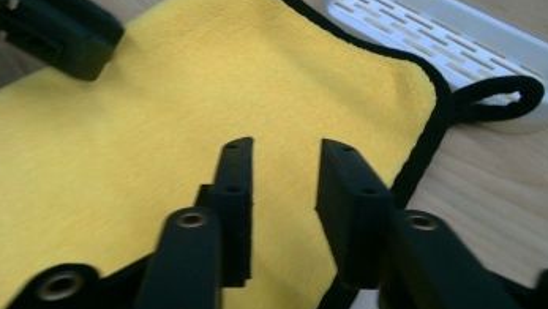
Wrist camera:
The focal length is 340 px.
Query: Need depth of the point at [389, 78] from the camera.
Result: 19.9 centimetres.
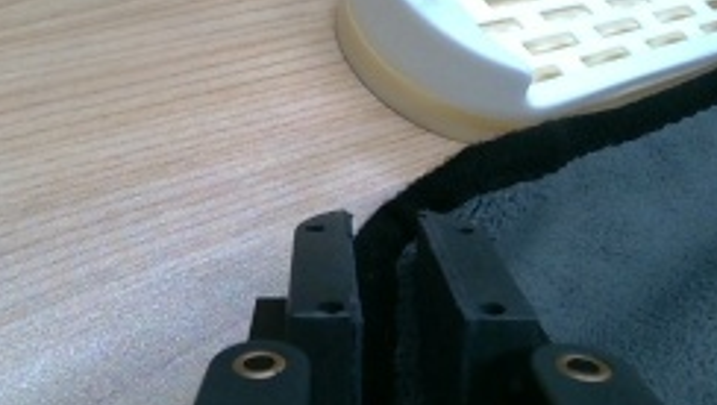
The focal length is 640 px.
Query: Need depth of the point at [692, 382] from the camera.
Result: 12.5 centimetres.
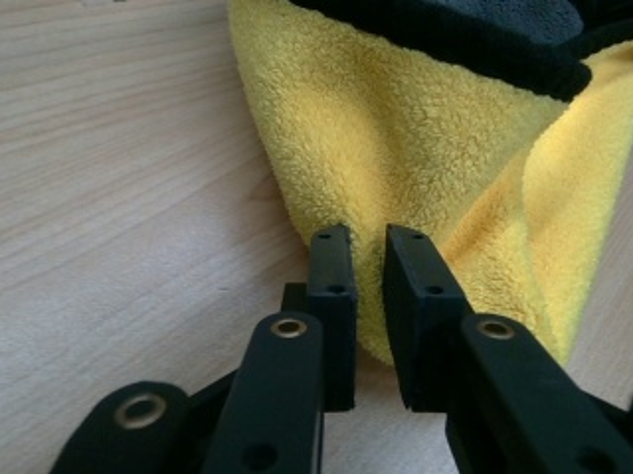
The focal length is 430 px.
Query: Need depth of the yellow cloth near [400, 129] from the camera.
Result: 12.6 centimetres.
